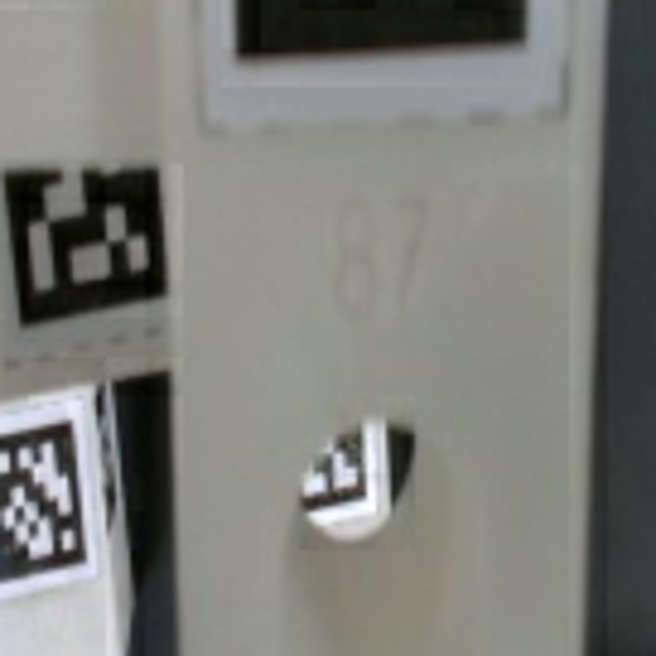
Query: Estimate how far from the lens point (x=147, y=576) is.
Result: About 0.21 m.
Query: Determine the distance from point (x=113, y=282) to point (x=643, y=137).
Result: Roughly 0.16 m in a straight line.
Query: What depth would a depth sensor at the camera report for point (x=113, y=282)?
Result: It's about 0.10 m away.
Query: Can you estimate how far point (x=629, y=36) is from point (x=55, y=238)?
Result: 0.16 m or so.
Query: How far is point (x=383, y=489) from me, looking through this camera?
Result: I'd estimate 0.18 m.
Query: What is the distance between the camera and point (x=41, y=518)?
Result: Close to 0.17 m.
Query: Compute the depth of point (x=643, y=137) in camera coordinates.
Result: It's roughly 0.21 m from the lens.
